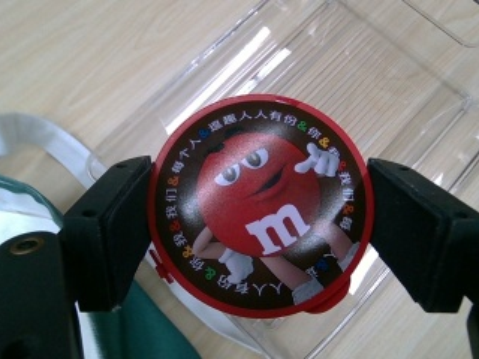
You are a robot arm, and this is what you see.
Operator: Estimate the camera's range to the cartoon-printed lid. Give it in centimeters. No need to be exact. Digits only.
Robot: 8
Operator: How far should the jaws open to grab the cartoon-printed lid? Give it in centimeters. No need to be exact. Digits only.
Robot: 6
